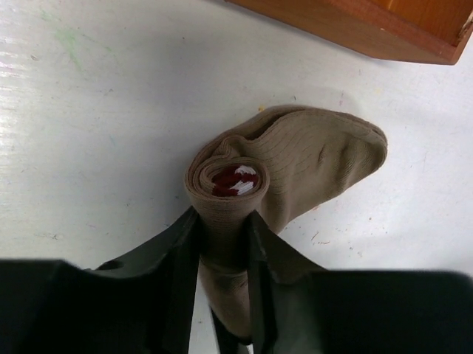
Question: Need the left-right offset of the ribbed tan fabric sock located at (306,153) wrt the fingertips.
Answer: 4.5 centimetres to the right

Question: Determine if the end effector, advanced 1 centimetre along its pointing direction, would still be short of the ribbed tan fabric sock. Return a boolean.
Answer: true

